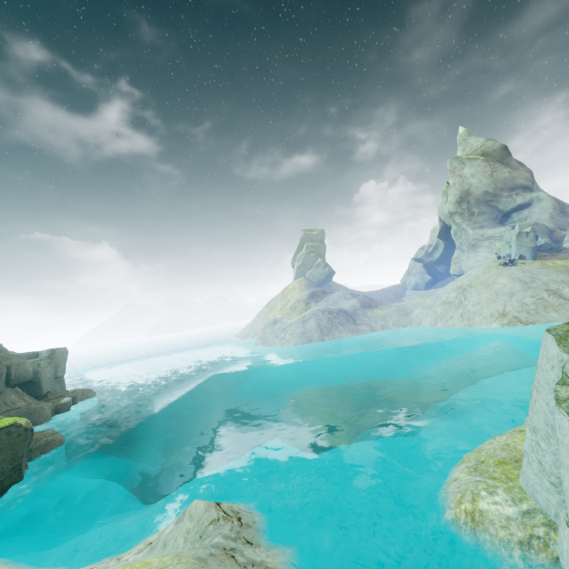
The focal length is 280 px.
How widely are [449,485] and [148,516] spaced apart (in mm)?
9203

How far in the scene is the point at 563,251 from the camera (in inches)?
1405

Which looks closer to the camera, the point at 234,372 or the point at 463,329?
the point at 463,329

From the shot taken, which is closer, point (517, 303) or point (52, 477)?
point (52, 477)

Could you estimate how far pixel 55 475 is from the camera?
48.3 feet

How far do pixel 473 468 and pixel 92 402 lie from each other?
104ft

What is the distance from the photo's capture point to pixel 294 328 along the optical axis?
44.1 metres

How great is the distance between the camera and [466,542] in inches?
245

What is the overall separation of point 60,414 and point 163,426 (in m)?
12.9

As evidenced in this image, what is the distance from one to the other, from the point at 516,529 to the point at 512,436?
3740 millimetres

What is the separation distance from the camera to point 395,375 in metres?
30.2

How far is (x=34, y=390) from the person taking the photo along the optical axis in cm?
2595

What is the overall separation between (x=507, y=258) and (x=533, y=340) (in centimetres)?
1465

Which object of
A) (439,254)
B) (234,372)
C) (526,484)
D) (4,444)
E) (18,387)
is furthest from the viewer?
(439,254)

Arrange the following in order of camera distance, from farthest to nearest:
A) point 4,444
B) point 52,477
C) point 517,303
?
point 517,303
point 52,477
point 4,444

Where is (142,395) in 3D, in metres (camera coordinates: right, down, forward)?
(-29.67, 23.16, 59.53)

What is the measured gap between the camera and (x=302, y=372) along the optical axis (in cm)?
3556

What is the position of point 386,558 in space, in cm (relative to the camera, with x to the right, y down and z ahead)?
(230, 621, 644)

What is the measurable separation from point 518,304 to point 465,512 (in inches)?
1228

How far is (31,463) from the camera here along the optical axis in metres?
14.5

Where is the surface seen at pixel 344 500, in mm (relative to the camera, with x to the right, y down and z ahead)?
(1770, 6359, 8391)

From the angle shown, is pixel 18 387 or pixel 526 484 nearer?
pixel 526 484

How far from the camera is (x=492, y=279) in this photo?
34531 millimetres
